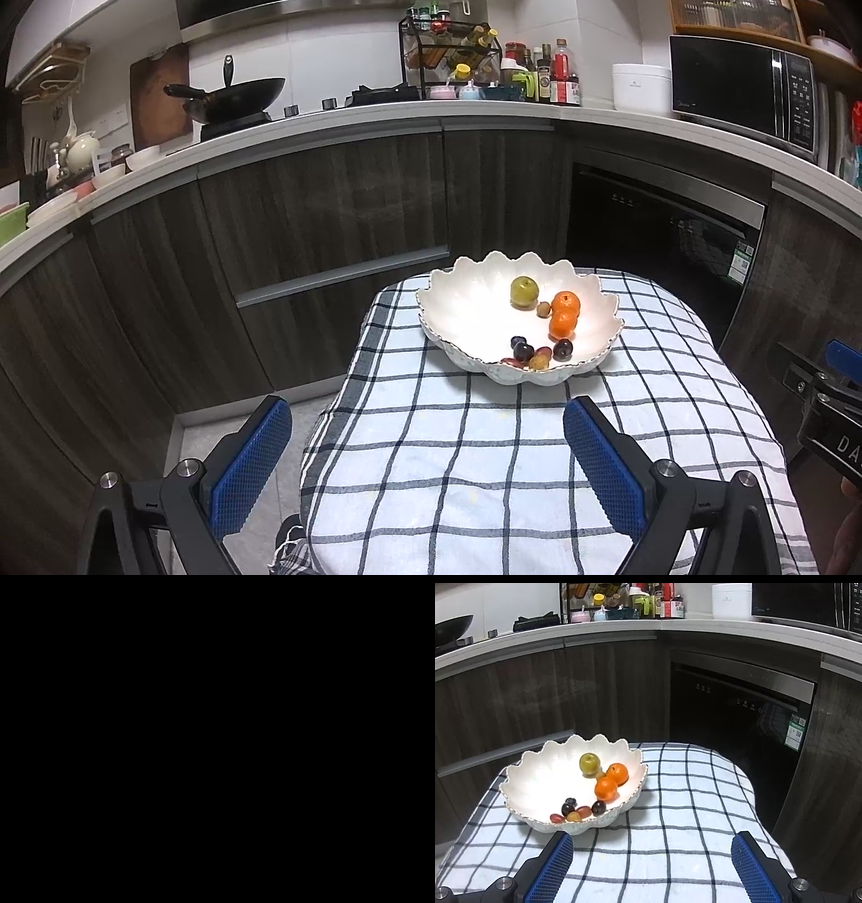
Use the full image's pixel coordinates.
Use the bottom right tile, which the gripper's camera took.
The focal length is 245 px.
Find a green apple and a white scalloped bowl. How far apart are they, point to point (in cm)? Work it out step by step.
Green apple: at (590, 764), depth ≈ 50.3 cm
White scalloped bowl: at (538, 778), depth ≈ 49.0 cm
Difference across the image ≈ 12.2 cm
Depth difference = 50.3 - 49.0 = 1.3 cm
Distance = √(difference across the image² + depth difference²) = √(12.2² + 1.3²) = 12.3 cm
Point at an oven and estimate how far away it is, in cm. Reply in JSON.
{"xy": [739, 714], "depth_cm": 67.7}
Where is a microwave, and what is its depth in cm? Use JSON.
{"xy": [814, 592], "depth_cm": 44.3}
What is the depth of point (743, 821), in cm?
39.9
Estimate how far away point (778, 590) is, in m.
0.548
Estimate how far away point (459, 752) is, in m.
0.678
